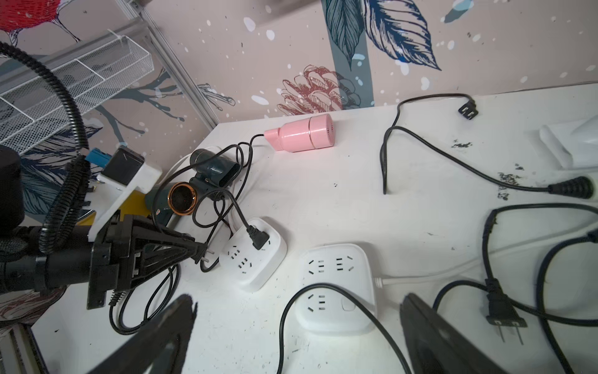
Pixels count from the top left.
Would you say the black plug located at 258,237 is less than 100 mm from the gripper's fingertips? Write 1 for yes and 0 for no.

0

Would you say the white power strip located at 250,265 is less than 100 mm from the gripper's fingertips? Write 1 for yes and 0 for no.

0

